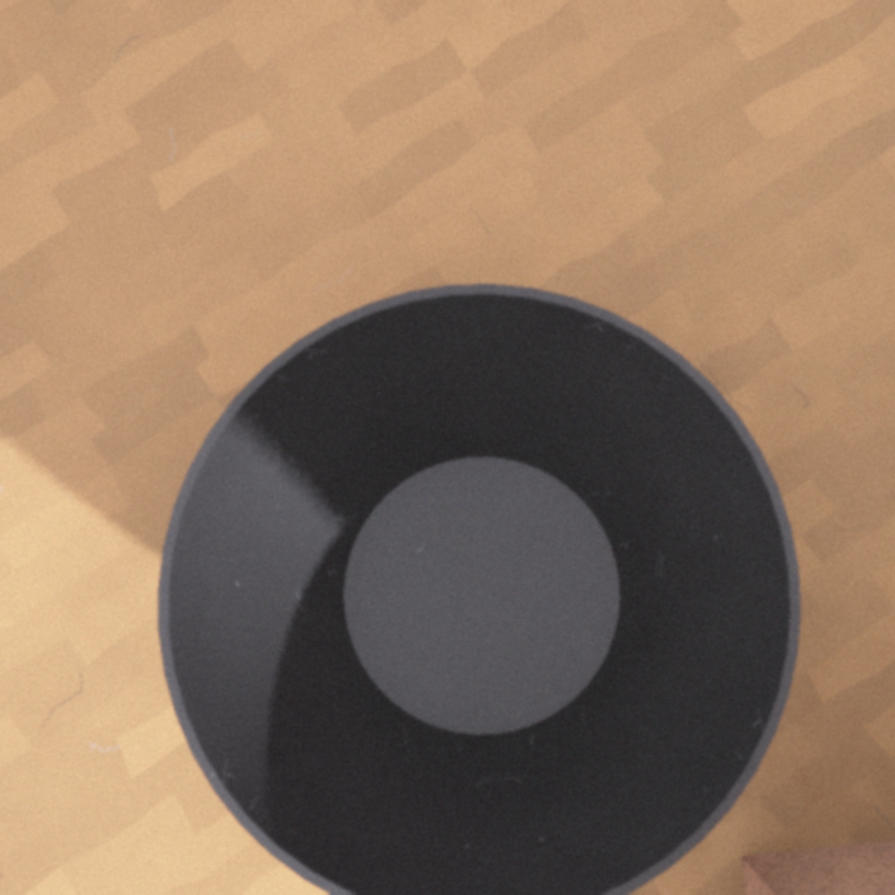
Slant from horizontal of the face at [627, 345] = 71 deg
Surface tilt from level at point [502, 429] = 57 deg
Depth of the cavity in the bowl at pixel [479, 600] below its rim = 0.051 metres
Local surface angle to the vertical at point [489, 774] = 32 deg
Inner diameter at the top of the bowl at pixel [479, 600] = 0.119 metres
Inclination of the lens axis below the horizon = 84 deg
